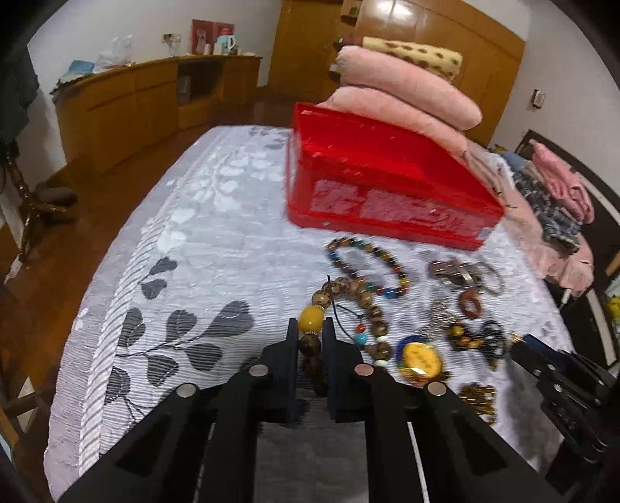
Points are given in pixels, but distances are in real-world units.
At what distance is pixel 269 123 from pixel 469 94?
272.4cm

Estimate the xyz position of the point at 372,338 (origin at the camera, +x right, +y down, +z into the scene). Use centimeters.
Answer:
(4.1, 4.9, 14.7)

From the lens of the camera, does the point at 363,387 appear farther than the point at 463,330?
No

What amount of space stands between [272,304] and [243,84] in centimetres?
267.9

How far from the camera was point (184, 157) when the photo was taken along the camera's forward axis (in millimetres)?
264

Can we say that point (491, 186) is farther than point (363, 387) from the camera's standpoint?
Yes

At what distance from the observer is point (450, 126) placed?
0.776m

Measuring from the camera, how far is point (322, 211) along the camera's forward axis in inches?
7.68

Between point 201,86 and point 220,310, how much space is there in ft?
7.796

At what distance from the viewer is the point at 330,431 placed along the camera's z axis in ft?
0.339

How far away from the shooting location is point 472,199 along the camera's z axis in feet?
0.619

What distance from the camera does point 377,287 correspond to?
17.2 centimetres

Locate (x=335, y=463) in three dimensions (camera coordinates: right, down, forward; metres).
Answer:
(0.013, 0.104, 0.091)

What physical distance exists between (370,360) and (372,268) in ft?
0.264

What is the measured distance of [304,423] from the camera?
105mm

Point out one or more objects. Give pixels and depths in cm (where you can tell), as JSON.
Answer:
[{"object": "wooden bead bracelet", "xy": [350, 305]}, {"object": "bed", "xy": [202, 247], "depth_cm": 16.9}]

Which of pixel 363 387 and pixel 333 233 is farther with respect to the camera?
pixel 333 233

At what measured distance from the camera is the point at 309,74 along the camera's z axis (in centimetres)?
278.8
